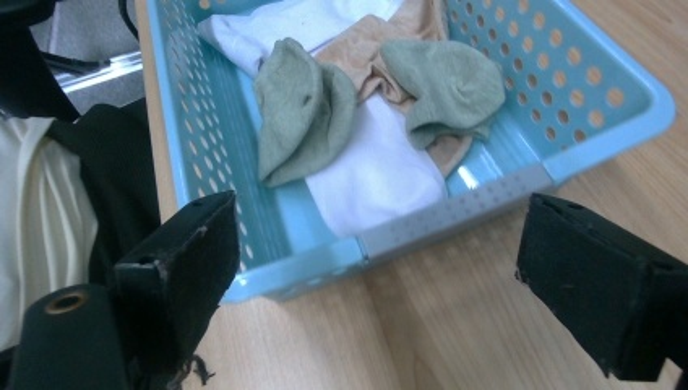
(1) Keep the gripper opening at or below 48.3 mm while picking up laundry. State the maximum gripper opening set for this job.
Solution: 48.3 mm
(2) Would the surface at (x=463, y=369) be more than 30 centimetres from the camera in this shot? True or false?
Solution: false
(3) Would you say the surface at (x=240, y=335) or the basket at (x=625, y=98) is farther from the camera? Reply in plain English.
Solution: As for the surface at (x=240, y=335) and the basket at (x=625, y=98), the farther away is the surface at (x=240, y=335).
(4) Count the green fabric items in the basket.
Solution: Two green items
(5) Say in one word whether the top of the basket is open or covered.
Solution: Open
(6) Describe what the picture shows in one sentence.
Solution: A light blue perforated plastic basket holding green, white and tan fabric items sits on a wood-grain surface, with black gripper fingers in the foreground.
